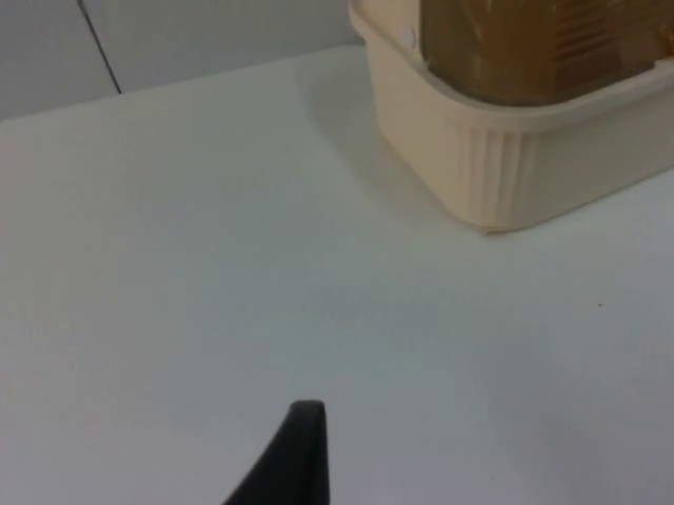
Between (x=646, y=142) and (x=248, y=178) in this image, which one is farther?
(x=248, y=178)

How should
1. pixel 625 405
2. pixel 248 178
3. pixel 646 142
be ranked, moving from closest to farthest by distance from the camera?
pixel 625 405 < pixel 646 142 < pixel 248 178

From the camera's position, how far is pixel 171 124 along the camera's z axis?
686 millimetres

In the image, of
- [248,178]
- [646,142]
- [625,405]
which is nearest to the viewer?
[625,405]

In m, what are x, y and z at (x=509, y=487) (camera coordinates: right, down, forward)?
(0.100, 0.133, 0.386)

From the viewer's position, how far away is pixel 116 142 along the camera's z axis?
673 mm

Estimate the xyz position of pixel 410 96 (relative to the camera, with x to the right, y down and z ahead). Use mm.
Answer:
(55, -133, 514)

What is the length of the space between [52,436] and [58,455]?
0.055 feet

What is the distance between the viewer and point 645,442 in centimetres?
39.8

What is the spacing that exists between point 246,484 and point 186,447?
327mm

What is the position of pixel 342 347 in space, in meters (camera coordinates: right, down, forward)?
(0.001, 0.060, 0.465)

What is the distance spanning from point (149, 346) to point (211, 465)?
11.4 centimetres

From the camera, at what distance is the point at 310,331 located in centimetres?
47.7

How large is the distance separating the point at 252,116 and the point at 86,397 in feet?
1.139

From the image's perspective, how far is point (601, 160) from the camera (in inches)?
19.25

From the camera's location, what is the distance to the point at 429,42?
467 millimetres

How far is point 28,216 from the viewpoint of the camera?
603 mm

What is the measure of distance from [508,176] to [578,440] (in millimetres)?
188

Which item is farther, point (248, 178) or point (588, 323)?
point (248, 178)

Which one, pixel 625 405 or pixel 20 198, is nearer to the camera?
pixel 625 405

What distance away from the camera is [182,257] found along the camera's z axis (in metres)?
0.545

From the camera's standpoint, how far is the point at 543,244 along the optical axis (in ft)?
1.689

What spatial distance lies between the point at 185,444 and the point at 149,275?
0.165 meters
